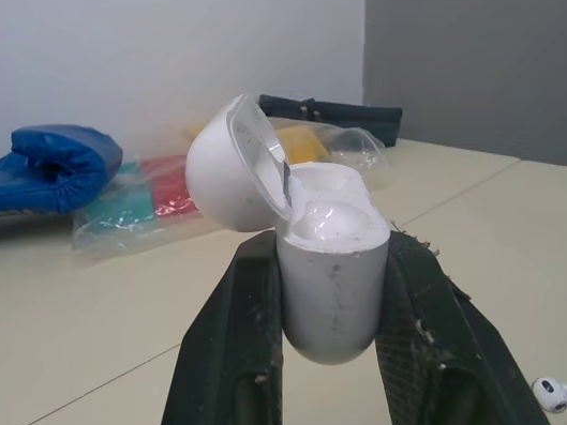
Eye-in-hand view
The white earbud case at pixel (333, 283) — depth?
About 7.1 cm
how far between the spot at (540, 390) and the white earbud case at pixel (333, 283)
About 20.9 cm
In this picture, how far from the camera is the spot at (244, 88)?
About 76.0 cm
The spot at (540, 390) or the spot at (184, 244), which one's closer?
The spot at (540, 390)
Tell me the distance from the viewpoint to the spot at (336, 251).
About 6.9 cm
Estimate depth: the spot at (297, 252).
About 7.2 cm
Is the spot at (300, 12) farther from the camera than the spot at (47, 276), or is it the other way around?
The spot at (300, 12)
